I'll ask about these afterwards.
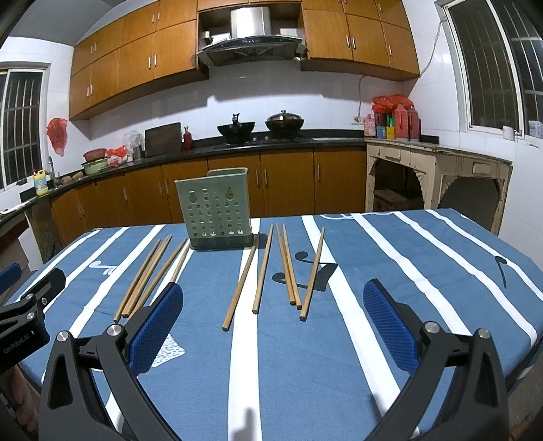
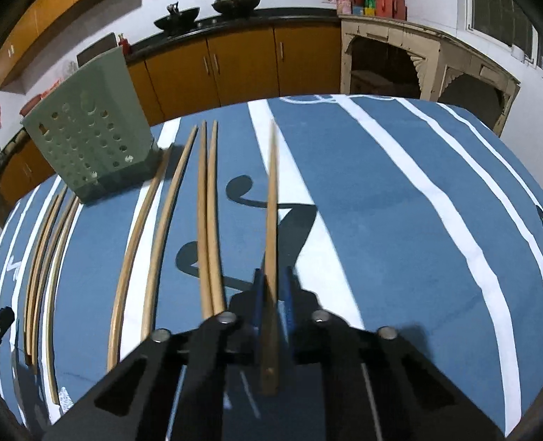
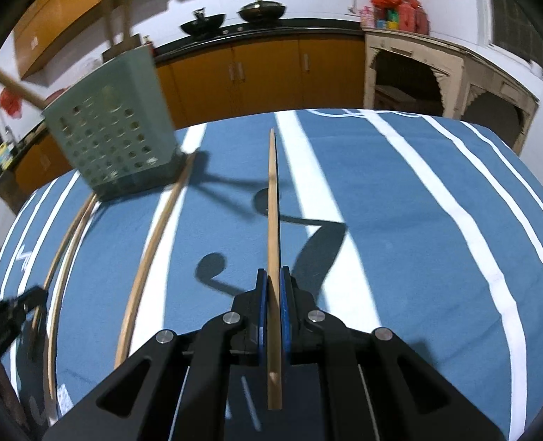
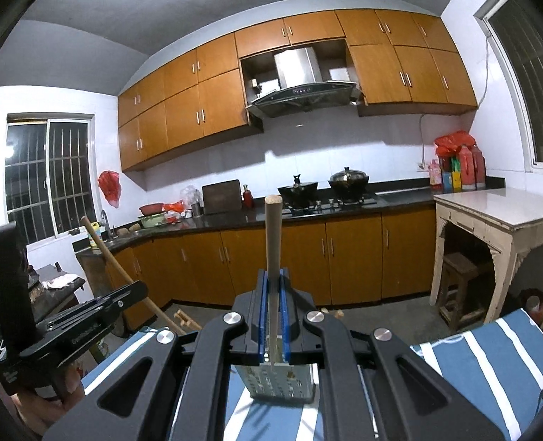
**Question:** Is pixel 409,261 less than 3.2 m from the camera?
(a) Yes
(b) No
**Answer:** a

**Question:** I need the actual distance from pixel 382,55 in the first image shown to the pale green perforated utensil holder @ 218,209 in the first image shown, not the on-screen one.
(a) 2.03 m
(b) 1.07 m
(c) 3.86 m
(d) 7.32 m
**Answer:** a

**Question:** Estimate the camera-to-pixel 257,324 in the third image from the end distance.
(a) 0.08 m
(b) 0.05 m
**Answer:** a

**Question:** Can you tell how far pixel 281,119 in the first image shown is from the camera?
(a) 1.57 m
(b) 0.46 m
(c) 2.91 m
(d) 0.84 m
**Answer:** a

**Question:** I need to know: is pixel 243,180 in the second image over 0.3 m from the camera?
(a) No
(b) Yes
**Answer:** a

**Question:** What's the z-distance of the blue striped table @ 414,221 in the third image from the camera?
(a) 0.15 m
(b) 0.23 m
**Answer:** a

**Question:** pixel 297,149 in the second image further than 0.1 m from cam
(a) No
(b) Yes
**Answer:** b

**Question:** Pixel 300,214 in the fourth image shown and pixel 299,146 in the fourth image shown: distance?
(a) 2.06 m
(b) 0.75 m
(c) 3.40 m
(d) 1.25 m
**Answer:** b

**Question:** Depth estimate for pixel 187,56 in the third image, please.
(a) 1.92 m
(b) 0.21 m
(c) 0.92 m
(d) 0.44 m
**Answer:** c

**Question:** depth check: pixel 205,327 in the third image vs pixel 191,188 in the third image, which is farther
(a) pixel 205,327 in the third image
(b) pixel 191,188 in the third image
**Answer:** b

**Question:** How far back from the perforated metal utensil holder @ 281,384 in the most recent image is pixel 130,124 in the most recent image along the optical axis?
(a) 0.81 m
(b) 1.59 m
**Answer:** b

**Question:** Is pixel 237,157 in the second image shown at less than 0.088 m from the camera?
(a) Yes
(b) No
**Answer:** b

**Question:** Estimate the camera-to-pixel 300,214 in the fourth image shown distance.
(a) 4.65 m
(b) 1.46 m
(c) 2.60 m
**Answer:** b

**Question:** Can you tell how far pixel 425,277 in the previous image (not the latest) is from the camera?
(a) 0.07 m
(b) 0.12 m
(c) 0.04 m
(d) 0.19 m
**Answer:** b

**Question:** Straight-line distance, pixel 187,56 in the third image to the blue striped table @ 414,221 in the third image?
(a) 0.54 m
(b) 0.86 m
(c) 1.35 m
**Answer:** c

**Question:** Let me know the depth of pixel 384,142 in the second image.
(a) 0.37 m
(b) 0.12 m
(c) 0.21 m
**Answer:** c

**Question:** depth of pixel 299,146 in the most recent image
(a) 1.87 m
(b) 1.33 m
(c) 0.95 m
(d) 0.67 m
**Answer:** a

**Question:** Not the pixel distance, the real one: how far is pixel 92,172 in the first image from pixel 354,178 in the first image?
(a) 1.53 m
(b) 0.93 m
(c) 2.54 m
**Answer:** c

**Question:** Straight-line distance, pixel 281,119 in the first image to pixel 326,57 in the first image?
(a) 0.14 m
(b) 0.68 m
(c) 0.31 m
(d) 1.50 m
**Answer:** b

